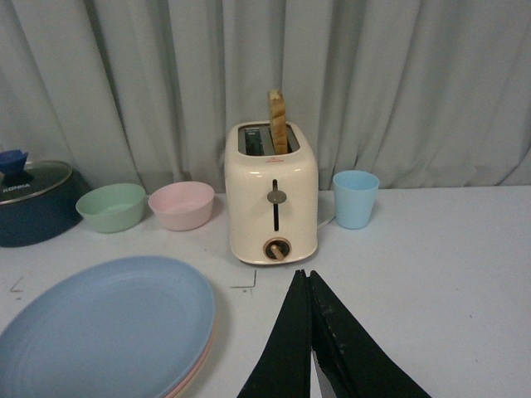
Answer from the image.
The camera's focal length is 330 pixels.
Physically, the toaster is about 18.5 cm in length.
